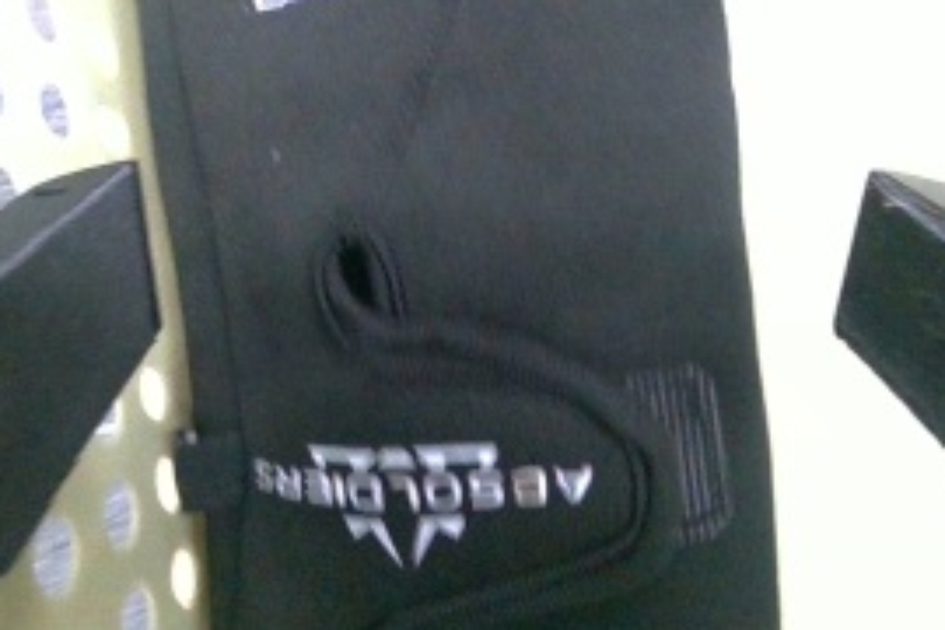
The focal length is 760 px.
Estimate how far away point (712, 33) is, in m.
0.112
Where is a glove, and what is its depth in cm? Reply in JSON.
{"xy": [470, 460], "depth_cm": 10.4}
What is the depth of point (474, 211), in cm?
11.1
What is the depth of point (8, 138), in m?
0.102
